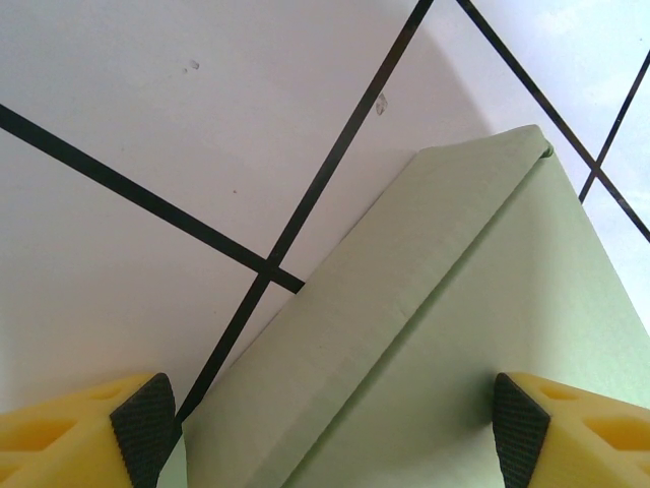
Report the depth value at the spot at 65,370. Write numbers in words.
=> Eighty-seven millimetres
Farther one, the spot at 396,339 or the spot at 593,281?
=> The spot at 593,281
Q: distance between the spot at 182,362 and the spot at 396,339? Write numbers in words.
=> Fifty-four millimetres
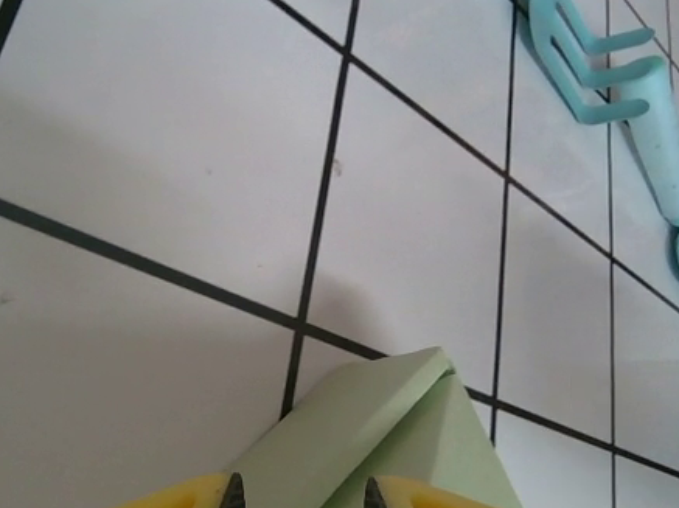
Report the depth value at the spot at 410,460. Write numbers in words.
=> One hundred thirty-four millimetres
Farther one, the spot at 594,134 or the spot at 516,427?
=> The spot at 594,134
Q: distance between the spot at 516,427 and the spot at 263,320? Write numbers in words.
=> One hundred thirty millimetres
